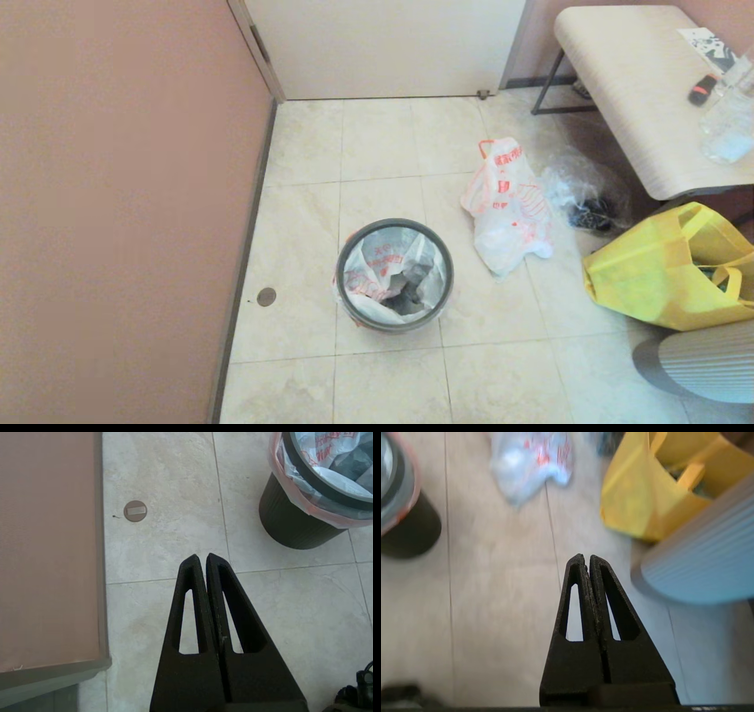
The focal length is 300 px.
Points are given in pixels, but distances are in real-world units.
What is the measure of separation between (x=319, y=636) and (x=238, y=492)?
0.397 metres

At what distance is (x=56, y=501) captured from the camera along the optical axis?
465 mm

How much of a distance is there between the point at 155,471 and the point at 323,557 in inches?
18.73

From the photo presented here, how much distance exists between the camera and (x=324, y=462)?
1.829 ft

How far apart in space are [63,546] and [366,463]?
1.880 ft

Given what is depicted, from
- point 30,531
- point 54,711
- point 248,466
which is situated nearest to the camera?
point 30,531

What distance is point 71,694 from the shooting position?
2.067 feet

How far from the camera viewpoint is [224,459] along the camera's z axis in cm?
80.0

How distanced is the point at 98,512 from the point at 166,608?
10.94 inches

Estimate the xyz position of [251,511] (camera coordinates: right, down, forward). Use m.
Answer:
(0.163, -0.152, 0.750)

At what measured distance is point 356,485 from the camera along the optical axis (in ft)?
1.528

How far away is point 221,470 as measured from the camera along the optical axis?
0.788 meters

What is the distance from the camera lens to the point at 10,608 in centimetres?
30.9

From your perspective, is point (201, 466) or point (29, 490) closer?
point (29, 490)

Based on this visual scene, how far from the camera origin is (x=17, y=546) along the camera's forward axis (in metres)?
0.337

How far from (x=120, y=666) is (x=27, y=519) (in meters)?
0.398

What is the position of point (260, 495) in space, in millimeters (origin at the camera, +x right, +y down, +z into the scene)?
(188, -194, 761)

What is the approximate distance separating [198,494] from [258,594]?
0.295 m

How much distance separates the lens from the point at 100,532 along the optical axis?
703 millimetres

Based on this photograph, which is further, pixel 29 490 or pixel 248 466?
pixel 248 466

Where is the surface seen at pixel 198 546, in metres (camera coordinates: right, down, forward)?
(0.029, -0.062, 0.726)

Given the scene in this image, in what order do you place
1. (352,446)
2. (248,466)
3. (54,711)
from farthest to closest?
(248,466)
(54,711)
(352,446)

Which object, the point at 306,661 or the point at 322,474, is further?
the point at 306,661
